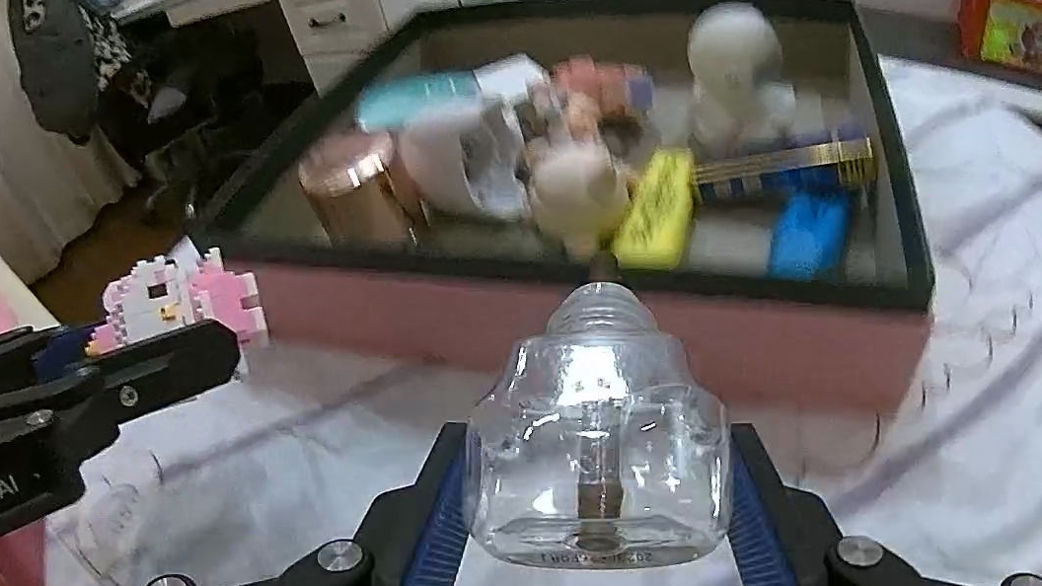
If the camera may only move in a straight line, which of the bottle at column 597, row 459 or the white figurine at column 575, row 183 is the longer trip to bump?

the white figurine

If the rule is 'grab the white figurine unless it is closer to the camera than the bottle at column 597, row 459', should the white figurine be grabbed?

yes

